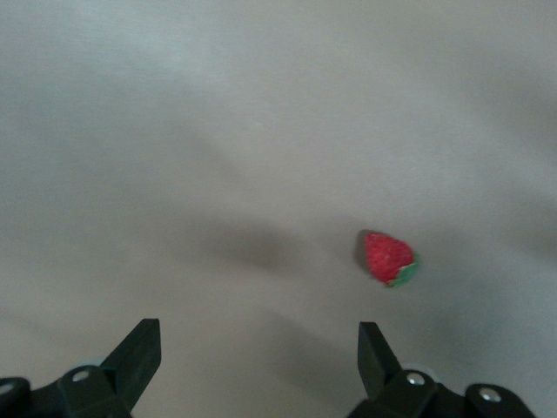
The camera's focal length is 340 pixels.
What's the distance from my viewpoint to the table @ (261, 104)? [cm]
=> 21.2 cm.
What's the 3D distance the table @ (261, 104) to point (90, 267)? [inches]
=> 6.3 in.
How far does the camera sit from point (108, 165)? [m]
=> 0.220 m.
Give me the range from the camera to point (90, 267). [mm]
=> 232 mm.
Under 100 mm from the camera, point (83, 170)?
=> No.
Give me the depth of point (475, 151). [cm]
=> 21.6 cm.
